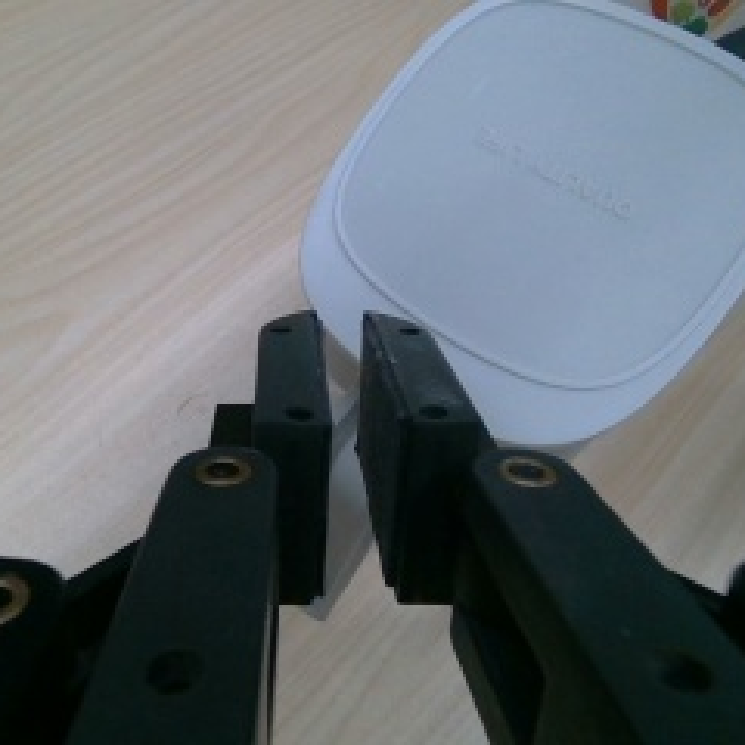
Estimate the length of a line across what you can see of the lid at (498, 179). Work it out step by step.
Physical size ≈ 7.8 cm
Opposite edges: (374, 108), (725, 309)
Size in pixels = √((725 − 374)² + (309 − 108)²) = 404 px
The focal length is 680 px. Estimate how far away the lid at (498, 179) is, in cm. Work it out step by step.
Depth = focal length × physical size ÷ size in pixels = 680 × 7.8 ÷ 404 = 13.1 cm
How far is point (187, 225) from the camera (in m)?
0.28
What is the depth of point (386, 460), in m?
0.09
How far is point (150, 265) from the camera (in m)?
0.27
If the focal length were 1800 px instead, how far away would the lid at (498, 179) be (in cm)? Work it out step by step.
Depth = focal length × physical size ÷ size in pixels = 1800 × 7.8 ÷ 404 = 34.8 cm
